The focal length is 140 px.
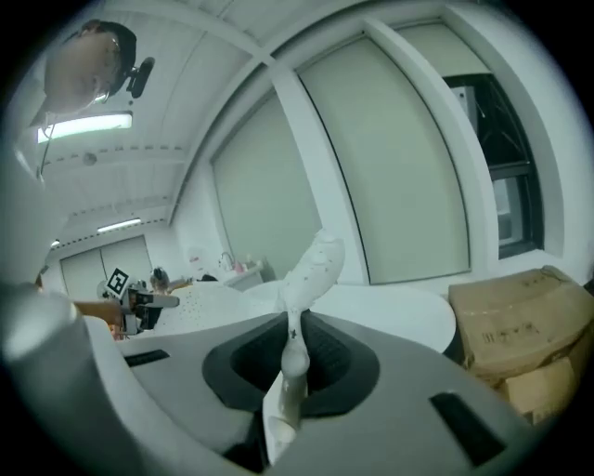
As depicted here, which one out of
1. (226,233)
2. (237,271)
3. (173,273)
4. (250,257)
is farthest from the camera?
(173,273)

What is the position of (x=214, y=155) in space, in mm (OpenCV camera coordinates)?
(-1277, -1284, 1748)

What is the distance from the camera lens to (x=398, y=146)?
0.711 m

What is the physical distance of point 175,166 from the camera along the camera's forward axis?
5.991ft

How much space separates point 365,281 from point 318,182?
0.776 metres

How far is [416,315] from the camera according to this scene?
0.479 meters

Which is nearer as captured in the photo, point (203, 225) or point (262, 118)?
point (262, 118)

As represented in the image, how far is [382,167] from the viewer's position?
80.7cm

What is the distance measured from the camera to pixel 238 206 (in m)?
1.676

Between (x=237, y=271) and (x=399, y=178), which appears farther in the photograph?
(x=237, y=271)

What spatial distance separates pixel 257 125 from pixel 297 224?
1.214 m

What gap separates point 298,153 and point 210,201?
1.461 metres

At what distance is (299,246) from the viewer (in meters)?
1.318

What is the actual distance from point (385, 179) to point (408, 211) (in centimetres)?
26.3

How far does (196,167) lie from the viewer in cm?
186.3

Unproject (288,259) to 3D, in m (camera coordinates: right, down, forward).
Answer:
(-0.112, 0.201, 1.427)

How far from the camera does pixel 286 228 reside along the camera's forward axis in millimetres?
1352
